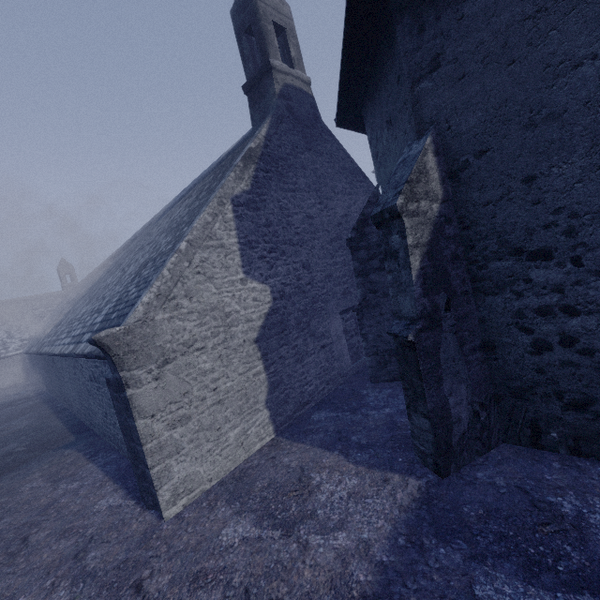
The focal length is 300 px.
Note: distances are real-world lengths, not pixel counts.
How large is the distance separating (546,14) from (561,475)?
226 inches

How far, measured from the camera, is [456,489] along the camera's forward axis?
4.21 m

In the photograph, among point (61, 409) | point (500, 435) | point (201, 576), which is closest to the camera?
point (201, 576)

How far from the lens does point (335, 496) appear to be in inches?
183

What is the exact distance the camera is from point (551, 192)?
3824mm

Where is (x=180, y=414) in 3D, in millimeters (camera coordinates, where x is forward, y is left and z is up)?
(5383, 2145, -2061)

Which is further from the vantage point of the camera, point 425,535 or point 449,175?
point 449,175

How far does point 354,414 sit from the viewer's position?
276 inches

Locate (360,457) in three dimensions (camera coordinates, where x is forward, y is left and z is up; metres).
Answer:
(5.43, -1.09, -2.84)

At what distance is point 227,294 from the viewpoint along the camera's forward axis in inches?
254

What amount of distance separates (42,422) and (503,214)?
17888mm

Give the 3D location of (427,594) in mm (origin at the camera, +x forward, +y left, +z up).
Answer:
(3027, -1282, -2975)

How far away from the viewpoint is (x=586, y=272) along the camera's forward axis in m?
3.77

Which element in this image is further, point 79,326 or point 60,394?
point 60,394

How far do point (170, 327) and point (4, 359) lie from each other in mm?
36266

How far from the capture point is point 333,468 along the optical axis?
5309 millimetres

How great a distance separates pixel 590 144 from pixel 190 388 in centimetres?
676

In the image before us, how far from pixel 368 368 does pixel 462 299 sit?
4.39 m

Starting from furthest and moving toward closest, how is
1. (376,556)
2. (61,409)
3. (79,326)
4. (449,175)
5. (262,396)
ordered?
(61,409) → (79,326) → (262,396) → (449,175) → (376,556)

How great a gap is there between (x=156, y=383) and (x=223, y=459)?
82.8 inches

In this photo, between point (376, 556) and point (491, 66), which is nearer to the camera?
point (376, 556)

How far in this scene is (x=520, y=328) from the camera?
4371mm

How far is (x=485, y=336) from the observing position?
471 centimetres
